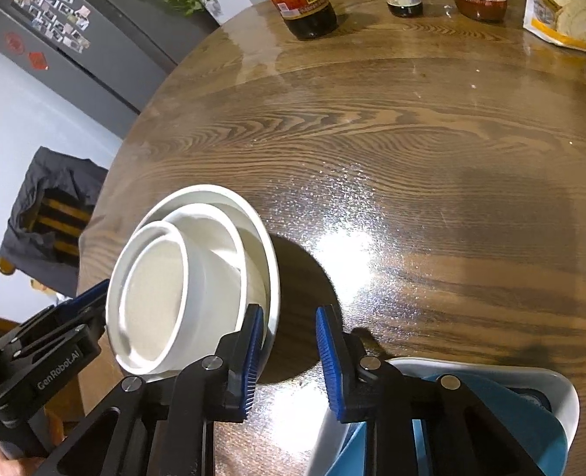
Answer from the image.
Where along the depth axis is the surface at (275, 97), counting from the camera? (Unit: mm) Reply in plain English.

Somewhere near 249 mm.

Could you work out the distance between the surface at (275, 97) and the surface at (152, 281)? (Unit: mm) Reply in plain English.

About 209 mm apart.

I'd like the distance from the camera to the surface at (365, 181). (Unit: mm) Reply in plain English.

About 177 mm from the camera.

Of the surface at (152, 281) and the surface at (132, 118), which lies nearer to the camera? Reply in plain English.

The nearer one is the surface at (152, 281).

